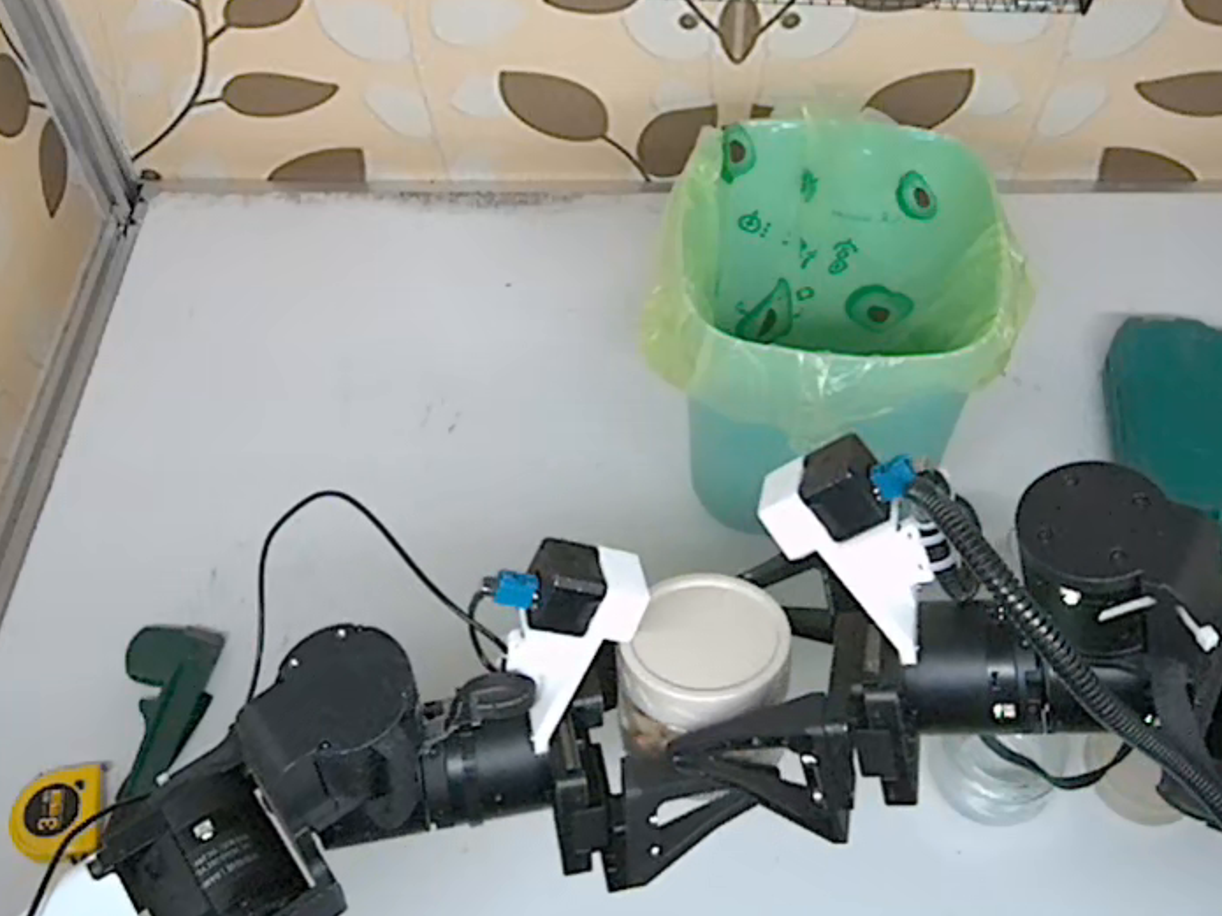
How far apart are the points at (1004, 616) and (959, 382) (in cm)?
25.7
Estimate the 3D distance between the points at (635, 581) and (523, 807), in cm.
12.1
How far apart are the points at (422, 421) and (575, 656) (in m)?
0.536
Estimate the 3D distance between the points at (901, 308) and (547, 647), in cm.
53.3
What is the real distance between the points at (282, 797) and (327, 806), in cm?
3.6
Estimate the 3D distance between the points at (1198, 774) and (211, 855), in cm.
39.6
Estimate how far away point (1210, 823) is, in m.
0.494
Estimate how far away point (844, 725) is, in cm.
51.4
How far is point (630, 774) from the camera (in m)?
0.557
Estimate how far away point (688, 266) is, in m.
0.827
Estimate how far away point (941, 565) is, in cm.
53.7
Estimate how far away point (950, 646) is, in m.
0.540
